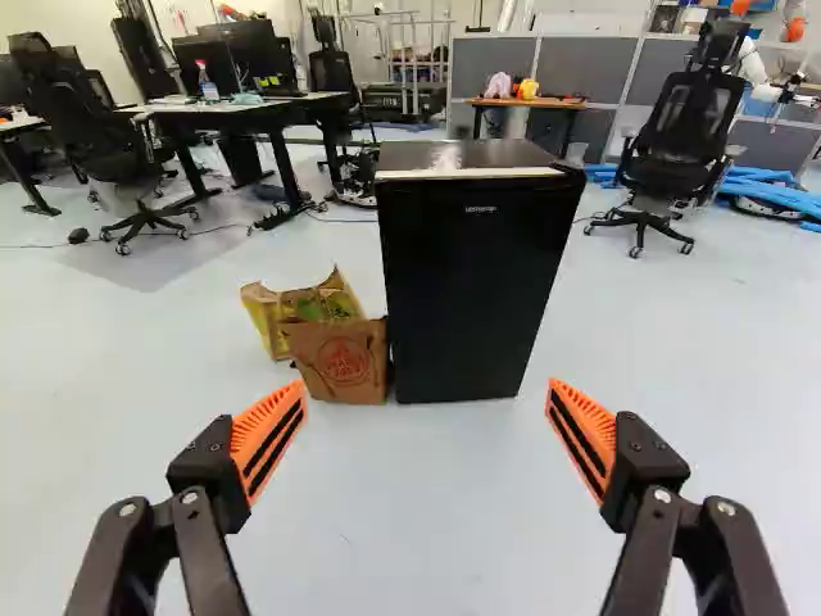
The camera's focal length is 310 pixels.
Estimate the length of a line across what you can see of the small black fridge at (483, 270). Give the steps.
Physical span ≈ 43.0 cm
Endpoints: (385, 272), (556, 269)
Apparent span = sqrt((556 - 385)^2 + (272 - 269)^2) = 171 px
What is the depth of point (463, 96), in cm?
310.1
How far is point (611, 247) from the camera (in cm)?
200.7
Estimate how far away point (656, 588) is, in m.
0.08
